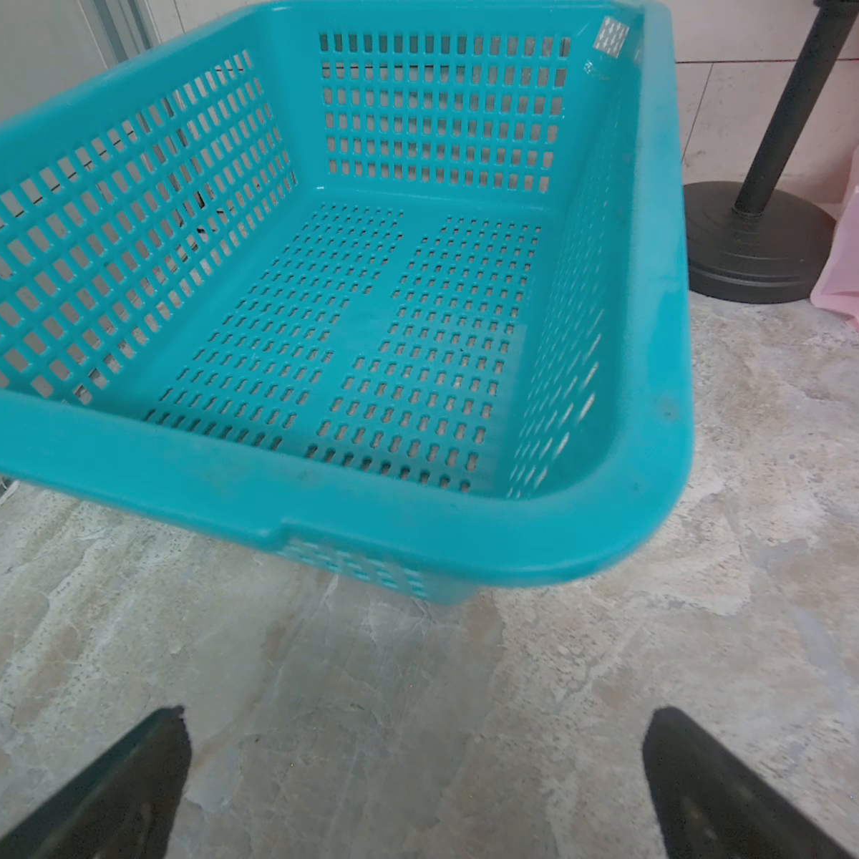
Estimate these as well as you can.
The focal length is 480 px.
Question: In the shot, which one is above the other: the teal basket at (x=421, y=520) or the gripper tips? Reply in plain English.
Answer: In the shot, the teal basket at (x=421, y=520) is above the gripper tips.

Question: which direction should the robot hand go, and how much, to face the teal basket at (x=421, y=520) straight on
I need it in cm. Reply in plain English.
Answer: Move the gripper 0.0 centimetres to the left and 4.6 centimetres up.

